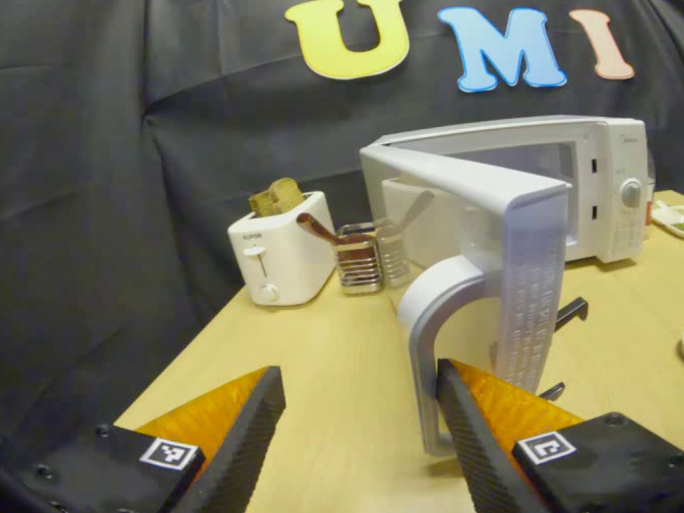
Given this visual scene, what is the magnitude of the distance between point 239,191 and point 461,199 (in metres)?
0.805

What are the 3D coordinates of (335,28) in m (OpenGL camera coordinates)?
(-0.024, 0.705, -0.686)

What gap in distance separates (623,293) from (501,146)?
0.315 m

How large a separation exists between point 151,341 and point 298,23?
1085 millimetres

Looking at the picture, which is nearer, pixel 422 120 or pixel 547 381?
pixel 547 381

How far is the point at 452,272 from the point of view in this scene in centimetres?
13.0

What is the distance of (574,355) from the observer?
11.39 inches

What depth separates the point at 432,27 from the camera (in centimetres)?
66.9

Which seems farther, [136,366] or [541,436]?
[136,366]

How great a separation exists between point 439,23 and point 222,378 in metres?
1.063

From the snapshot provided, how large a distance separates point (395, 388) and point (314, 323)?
0.204 metres

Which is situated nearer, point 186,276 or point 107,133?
point 107,133

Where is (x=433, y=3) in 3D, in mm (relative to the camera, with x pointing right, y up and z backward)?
(261, 825, -637)

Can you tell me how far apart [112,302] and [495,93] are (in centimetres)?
119.2

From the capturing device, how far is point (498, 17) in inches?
24.47

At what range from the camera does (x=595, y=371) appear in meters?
0.254

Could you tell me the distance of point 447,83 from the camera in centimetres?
72.3

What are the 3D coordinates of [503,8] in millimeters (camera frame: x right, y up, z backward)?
(484, 833, -603)

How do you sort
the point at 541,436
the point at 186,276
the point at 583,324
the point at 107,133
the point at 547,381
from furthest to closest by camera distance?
the point at 186,276, the point at 107,133, the point at 583,324, the point at 547,381, the point at 541,436

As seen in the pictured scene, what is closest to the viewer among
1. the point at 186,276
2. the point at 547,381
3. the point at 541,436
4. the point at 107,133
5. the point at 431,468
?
the point at 541,436

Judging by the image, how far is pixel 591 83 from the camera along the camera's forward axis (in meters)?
0.637

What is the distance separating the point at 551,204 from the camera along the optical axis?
97mm

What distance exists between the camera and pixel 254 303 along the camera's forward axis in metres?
0.606
